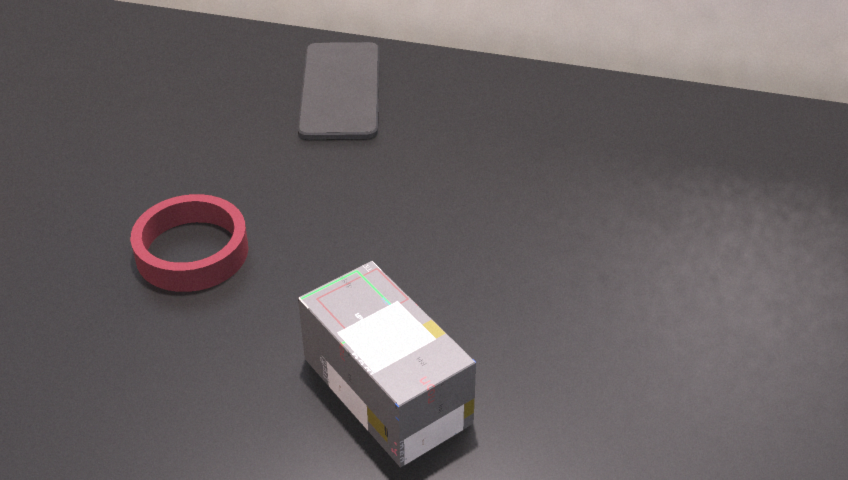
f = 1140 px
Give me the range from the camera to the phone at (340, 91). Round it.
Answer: about 111 cm
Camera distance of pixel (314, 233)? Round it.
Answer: about 97 cm
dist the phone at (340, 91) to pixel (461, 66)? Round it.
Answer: about 13 cm
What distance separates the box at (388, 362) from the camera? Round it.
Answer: about 78 cm
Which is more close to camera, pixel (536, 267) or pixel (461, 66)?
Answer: pixel (536, 267)
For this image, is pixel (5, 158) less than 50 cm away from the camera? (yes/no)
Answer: no
